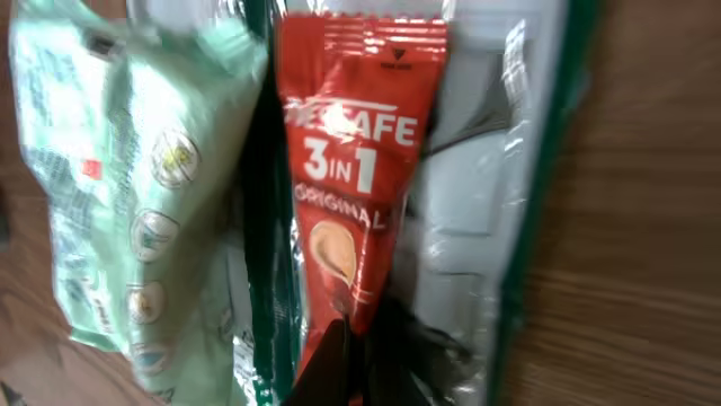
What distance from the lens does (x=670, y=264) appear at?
68 millimetres

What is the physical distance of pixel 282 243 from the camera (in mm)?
109

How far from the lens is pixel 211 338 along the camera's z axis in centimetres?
12.0

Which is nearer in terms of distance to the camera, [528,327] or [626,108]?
[626,108]

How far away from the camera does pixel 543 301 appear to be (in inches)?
3.25

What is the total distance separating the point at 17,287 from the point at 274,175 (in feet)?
1.254

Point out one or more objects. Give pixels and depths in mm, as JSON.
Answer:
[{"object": "pale green packet", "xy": [124, 193], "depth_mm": 89}]

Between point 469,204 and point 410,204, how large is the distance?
0.044 ft

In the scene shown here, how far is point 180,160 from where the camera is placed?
0.080 meters

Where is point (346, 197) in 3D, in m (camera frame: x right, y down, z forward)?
(-0.002, -0.001, 0.078)

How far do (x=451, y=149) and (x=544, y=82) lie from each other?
0.021 metres

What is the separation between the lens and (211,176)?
0.279ft

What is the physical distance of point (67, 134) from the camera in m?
0.097

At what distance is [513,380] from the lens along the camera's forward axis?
92 mm

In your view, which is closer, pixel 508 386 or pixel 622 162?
pixel 622 162

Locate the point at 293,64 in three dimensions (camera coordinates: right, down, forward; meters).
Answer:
(-0.013, -0.029, 0.077)

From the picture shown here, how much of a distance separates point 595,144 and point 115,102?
104 mm
